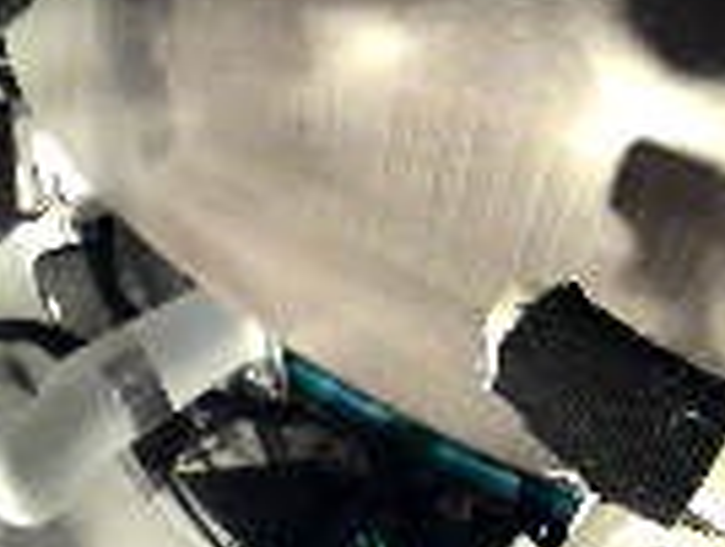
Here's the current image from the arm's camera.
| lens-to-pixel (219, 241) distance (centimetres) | 25.4 |
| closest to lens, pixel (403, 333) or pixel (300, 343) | pixel (403, 333) |
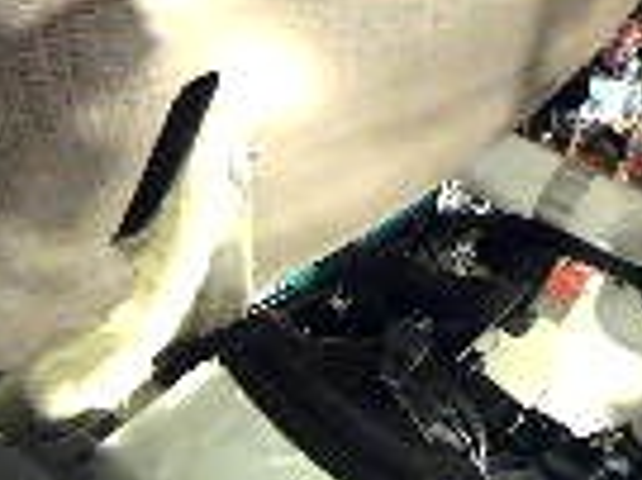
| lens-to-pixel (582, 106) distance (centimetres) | 125.3 |
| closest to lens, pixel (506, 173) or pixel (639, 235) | pixel (639, 235) |
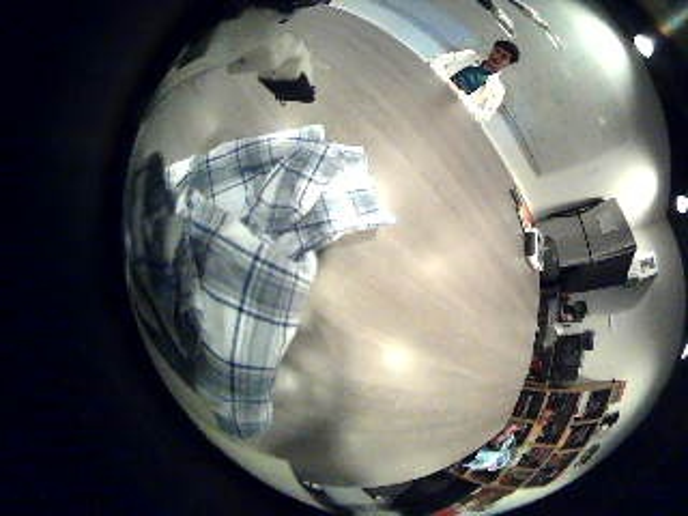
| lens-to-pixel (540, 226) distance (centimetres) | 177.3 |
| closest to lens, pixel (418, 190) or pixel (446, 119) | pixel (418, 190) |
